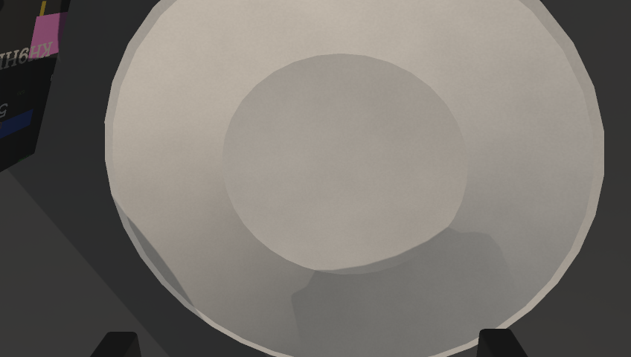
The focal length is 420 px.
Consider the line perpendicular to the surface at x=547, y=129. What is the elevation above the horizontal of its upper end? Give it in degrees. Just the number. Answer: 57
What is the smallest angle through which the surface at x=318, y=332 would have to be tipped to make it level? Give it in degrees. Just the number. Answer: 33
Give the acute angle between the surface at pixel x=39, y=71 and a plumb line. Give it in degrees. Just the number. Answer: 0
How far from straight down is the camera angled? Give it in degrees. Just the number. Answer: 28
